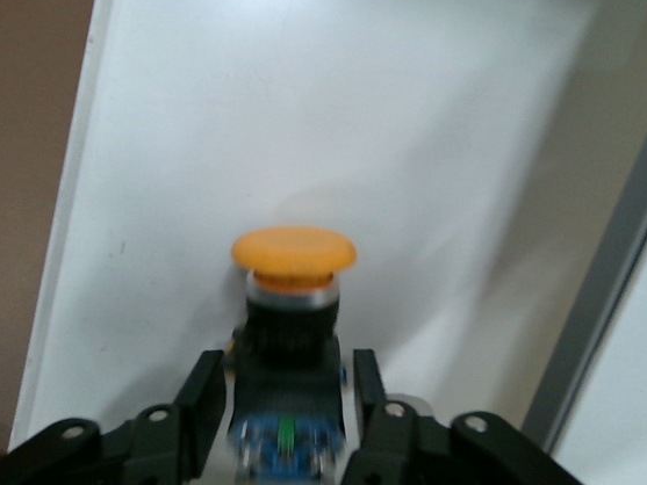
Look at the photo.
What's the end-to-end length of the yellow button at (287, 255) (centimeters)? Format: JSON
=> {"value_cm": 4.0}
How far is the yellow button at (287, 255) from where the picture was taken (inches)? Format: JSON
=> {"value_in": 5.5}
